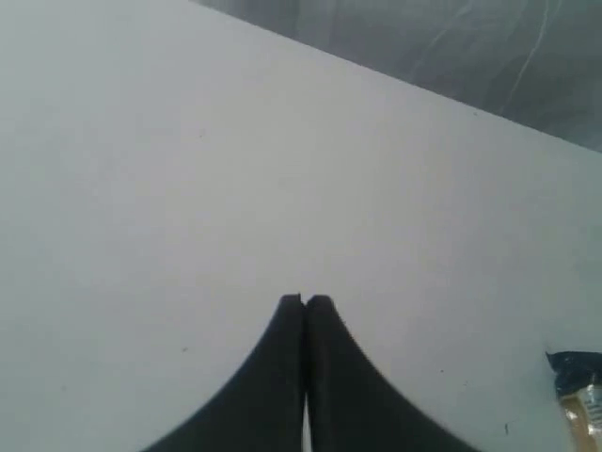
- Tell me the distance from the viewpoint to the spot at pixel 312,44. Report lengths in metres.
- about 0.765m
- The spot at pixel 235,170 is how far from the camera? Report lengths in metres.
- about 0.458m
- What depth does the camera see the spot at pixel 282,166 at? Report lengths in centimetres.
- about 47.8cm
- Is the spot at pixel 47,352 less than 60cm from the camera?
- yes
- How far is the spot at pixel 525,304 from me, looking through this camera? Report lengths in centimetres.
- about 40.6cm
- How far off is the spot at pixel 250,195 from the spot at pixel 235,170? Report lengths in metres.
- about 0.037m
